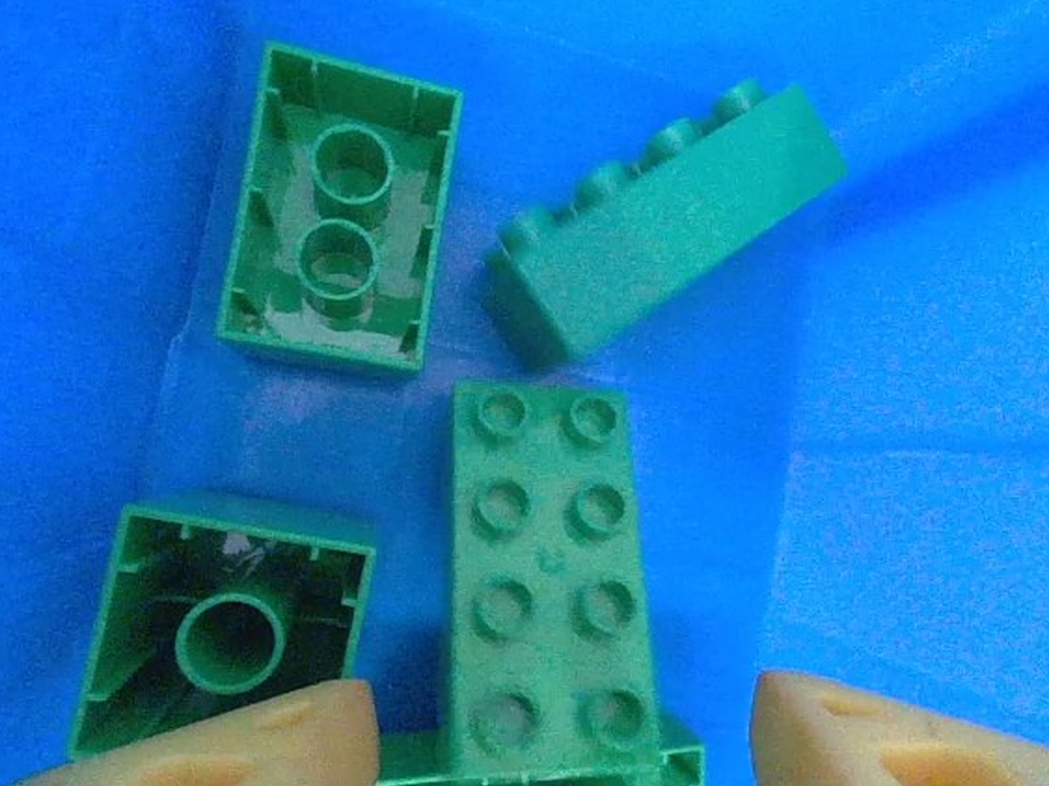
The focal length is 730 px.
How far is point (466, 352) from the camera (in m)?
0.143
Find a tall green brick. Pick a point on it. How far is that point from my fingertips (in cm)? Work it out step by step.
Where the fingertips would meet: at (565, 712), depth ≈ 9.3 cm
Tall green brick: at (552, 669), depth ≈ 11.1 cm
Forward = object depth − fingertip depth = 11.1 − 9.3 = 1.8 cm
Right of the fingertips ≈ -0.2 cm
Down from the fingertips ≈ 0.0 cm
Distance = √(forward² + right² + down²) = √(1.8² + (-0.2)² + 0.0²) = 1.8 cm
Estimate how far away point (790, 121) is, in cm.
12.9
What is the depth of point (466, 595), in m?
0.112
